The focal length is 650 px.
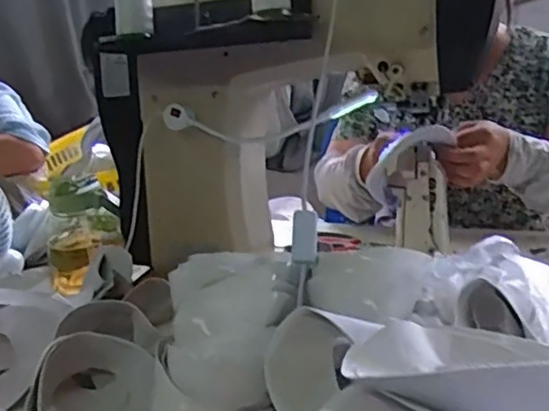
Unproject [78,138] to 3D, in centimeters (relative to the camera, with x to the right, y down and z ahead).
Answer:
(-46.3, -15.9, 151.6)

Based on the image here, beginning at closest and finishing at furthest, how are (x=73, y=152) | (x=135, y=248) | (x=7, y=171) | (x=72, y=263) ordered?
(x=135, y=248), (x=72, y=263), (x=7, y=171), (x=73, y=152)

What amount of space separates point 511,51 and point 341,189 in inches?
14.13

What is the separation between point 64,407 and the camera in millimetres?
716

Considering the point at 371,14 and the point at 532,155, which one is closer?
the point at 371,14

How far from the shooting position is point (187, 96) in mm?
918

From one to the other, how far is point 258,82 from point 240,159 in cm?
11.1

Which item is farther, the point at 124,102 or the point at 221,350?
the point at 124,102

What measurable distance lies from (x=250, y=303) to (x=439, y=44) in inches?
15.37

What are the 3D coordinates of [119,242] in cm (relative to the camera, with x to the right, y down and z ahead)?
(-21.5, 5.1, 88.8)

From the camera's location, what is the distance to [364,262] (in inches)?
25.68

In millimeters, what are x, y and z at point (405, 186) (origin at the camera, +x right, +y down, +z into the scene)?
(179, -27, 900)

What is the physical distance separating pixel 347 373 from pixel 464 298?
0.483ft

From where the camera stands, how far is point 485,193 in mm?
1071

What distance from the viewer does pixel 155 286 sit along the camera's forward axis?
32.54 inches

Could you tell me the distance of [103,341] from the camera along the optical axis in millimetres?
740

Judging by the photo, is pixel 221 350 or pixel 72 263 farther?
pixel 72 263

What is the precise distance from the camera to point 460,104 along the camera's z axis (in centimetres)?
107.6

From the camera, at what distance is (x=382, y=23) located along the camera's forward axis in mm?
789

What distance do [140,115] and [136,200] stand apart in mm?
127

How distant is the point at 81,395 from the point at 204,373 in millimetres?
203

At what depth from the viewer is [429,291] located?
2.278 feet

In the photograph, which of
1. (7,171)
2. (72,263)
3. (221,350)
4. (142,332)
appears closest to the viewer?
(221,350)
